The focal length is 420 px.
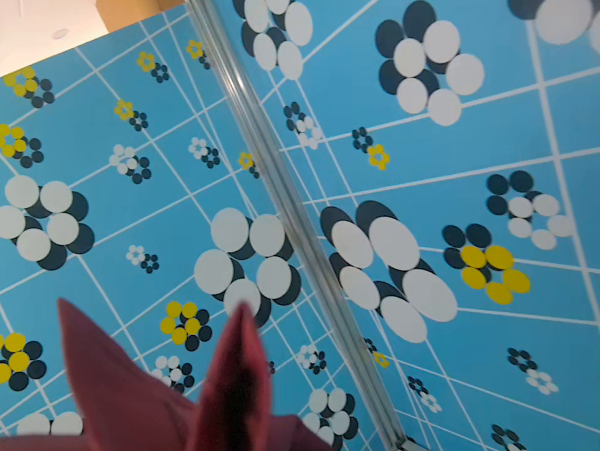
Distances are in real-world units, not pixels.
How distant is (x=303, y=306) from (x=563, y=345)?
0.42m

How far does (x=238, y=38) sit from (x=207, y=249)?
1.152ft

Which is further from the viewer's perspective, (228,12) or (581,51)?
(228,12)

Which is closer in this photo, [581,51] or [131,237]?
[581,51]

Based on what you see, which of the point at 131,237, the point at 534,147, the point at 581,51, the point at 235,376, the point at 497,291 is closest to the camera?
the point at 235,376

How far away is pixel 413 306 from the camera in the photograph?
707 mm

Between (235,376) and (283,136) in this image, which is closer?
(235,376)

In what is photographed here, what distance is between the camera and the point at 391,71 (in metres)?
0.55

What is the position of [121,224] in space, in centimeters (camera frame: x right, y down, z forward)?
(-30.8, -0.3, 67.1)

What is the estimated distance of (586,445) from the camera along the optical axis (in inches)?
23.22

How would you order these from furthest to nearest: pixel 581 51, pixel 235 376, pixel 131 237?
pixel 131 237 > pixel 581 51 > pixel 235 376

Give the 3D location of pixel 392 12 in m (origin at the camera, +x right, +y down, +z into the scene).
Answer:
(0.097, -0.225, 0.515)

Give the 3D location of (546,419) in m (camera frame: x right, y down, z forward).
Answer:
(0.315, 0.242, 0.613)

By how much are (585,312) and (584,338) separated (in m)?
0.03

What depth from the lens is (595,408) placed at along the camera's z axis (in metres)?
0.56

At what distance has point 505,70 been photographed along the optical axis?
1.519ft

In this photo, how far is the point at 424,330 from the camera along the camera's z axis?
703mm

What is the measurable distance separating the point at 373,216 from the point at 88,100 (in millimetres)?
501

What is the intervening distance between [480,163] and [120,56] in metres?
0.57

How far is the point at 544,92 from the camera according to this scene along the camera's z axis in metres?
0.45

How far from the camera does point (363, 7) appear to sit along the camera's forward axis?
53.6 centimetres

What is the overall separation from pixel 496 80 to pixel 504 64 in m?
0.02

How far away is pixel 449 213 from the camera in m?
0.58
